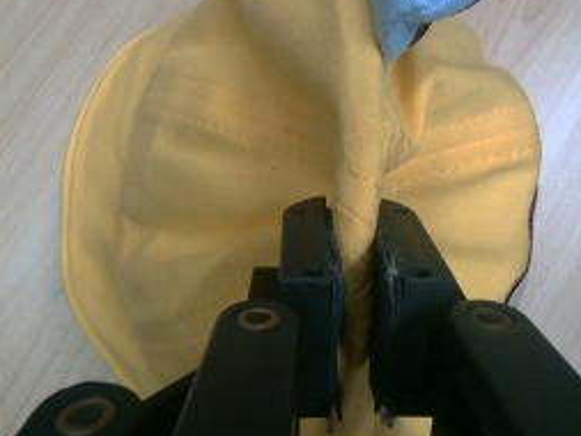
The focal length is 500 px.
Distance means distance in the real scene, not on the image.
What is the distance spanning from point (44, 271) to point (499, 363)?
23.9 centimetres

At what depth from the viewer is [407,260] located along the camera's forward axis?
3.33 inches

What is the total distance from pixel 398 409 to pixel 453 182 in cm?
7.9

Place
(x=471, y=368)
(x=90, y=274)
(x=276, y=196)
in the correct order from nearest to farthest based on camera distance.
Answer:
(x=471, y=368) → (x=276, y=196) → (x=90, y=274)

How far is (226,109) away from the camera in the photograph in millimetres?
151

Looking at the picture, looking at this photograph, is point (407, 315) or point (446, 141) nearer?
point (407, 315)

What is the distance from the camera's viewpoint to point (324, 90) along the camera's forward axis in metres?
0.111

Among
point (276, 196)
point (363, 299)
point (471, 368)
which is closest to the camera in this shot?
point (471, 368)

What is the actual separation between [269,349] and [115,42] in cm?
23.5

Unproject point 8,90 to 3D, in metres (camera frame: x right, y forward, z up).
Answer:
(-0.145, 0.257, 0.065)

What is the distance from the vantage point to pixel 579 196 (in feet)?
0.796

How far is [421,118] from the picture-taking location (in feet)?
0.473

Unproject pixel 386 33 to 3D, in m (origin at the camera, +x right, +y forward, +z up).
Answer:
(0.019, 0.099, 0.037)

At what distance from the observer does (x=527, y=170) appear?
0.150 meters

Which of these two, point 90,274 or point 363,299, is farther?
point 90,274

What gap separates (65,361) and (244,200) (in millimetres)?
159

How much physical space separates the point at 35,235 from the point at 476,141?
21.3 centimetres

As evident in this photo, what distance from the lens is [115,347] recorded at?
0.233 meters

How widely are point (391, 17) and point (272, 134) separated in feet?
0.179

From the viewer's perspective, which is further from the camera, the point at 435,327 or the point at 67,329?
the point at 67,329

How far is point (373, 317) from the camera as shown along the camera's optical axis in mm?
92

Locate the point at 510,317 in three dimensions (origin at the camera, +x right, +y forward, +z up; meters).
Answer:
(0.033, 0.073, -0.015)

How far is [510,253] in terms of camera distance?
0.486 feet
